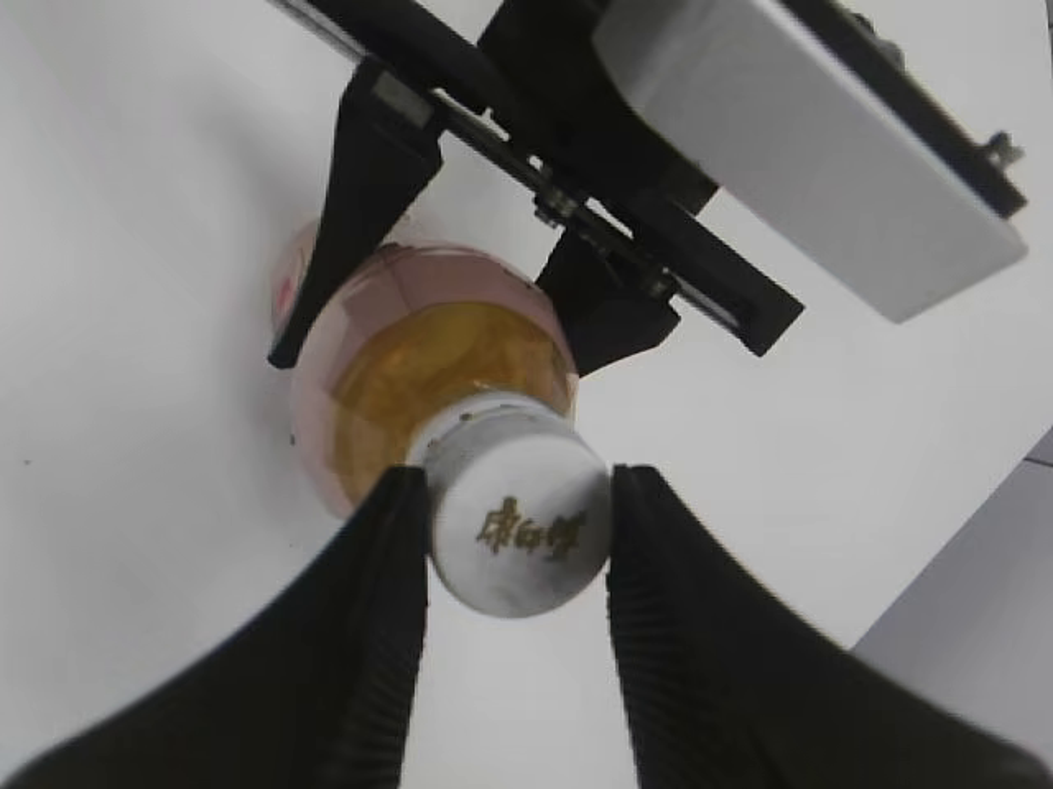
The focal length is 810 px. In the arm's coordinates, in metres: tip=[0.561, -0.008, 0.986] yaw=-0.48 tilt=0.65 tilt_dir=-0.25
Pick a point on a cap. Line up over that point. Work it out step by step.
Cap: at (519, 530)
Where the gripper would land: (522, 533)
Offset right in the picture ≈ -0.005 m
Offset up in the picture ≈ 0.004 m
Picture right, in the arm's axes = (cos(yaw), sin(yaw)) = (cos(-0.48), sin(-0.48)) = (0.887, -0.462)
Picture up, in the arm's axes = (-sin(yaw), cos(yaw)) = (0.462, 0.887)
Move = offset right × picture right + offset up × picture up = -0.005 × (0.887, -0.462) + 0.004 × (0.462, 0.887) = (-0.003, 0.006) m
Goal = tip + move = (0.561, -0.008) + (-0.003, 0.006) = (0.558, -0.002) m
Distance to move = √((-0.003)² + 0.006²) = 0.007 m
Lined up before moving (within 0.02 m)? 0.007 < 0.02, so yes
